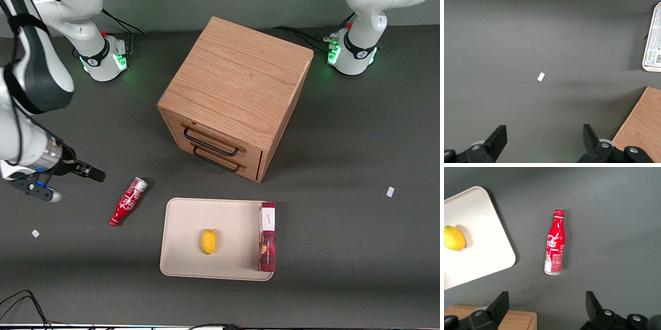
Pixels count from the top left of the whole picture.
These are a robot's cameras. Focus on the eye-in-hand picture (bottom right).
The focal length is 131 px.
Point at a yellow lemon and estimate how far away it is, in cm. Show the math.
Pixel: (454, 238)
Edge pixels: (455, 227), (455, 250)
Apparent span = 250 - 227 = 23 px
Real span ≈ 7.3 cm
Depth = focal length × real span / apparent span = 131 × 7.3 / 23 = 41.6 cm
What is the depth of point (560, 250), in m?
0.36
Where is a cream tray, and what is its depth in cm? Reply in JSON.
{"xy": [474, 235], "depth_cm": 42.3}
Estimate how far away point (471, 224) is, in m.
0.42
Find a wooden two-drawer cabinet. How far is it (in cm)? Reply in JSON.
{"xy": [517, 320], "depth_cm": 42.6}
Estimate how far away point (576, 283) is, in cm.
42.7
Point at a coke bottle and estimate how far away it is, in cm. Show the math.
Pixel: (555, 243)
Edge pixels: (552, 275), (559, 210)
Apparent span = √((559 - 552)² + (275 - 210)²) = 65 px
Real span ≈ 18.3 cm
Depth = focal length × real span / apparent span = 131 × 18.3 / 65 = 36.9 cm
